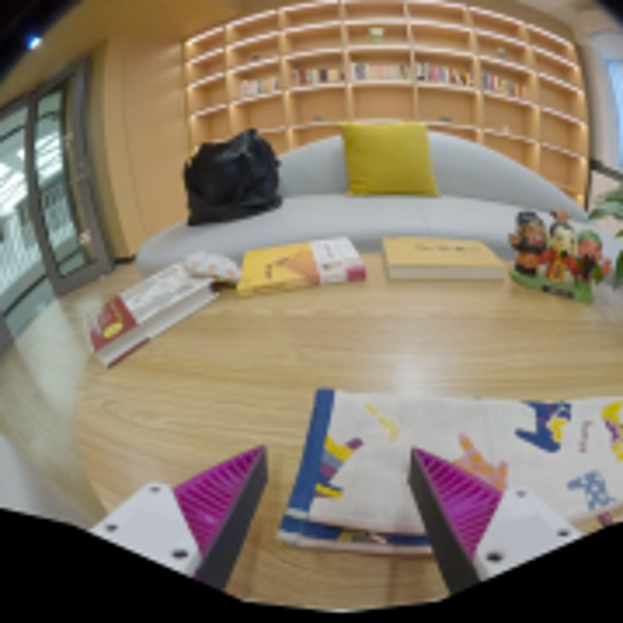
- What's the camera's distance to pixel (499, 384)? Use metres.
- 0.26 m from the camera.
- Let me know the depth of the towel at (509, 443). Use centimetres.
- 20 cm or so.
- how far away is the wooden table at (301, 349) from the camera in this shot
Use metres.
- Close to 0.35 m.
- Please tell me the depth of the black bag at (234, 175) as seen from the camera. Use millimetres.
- It's roughly 976 mm from the lens.
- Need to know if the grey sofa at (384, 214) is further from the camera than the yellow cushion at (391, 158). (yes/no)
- no
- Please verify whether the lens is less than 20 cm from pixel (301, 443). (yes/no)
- no
